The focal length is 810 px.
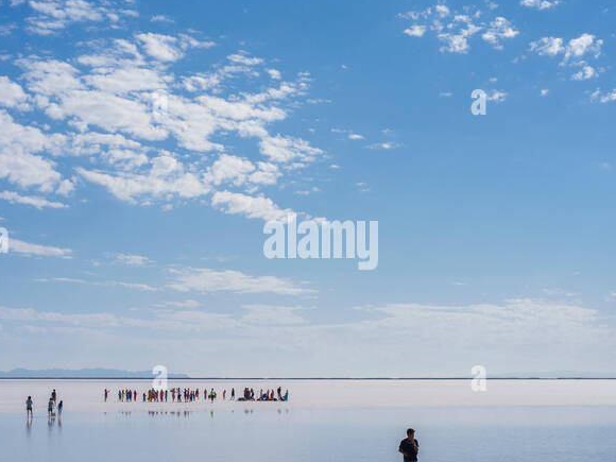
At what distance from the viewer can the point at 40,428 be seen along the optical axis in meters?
58.6

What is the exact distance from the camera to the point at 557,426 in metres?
60.6

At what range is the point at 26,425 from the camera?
61980 mm

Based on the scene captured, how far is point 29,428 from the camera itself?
192 ft

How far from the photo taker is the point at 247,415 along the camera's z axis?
7511 centimetres
